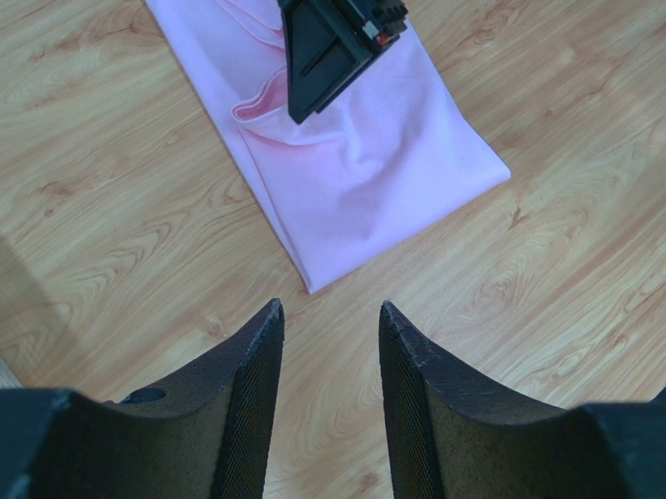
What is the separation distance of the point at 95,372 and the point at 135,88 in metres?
0.243

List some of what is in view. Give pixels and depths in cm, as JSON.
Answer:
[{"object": "pink t-shirt", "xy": [362, 156], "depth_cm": 39.1}]

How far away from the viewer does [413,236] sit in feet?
1.313

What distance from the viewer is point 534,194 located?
0.419 meters

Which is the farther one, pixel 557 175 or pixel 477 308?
pixel 557 175

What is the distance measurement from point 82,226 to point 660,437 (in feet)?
1.348

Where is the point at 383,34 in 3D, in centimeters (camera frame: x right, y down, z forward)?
(3.3, -13.8, 28.8)

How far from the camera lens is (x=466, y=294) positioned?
0.397 m

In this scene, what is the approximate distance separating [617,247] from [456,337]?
0.180 metres

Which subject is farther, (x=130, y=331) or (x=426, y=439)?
(x=130, y=331)

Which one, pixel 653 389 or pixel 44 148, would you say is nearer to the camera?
pixel 44 148

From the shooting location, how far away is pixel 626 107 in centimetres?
44.5

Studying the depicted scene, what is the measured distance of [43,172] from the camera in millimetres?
374

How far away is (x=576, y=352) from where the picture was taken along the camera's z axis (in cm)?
40.0

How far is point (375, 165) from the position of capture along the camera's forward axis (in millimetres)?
388

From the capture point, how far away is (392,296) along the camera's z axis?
0.389 m

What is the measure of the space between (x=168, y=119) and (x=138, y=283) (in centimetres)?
14.4

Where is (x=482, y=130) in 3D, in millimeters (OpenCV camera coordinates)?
(141, -112, 424)
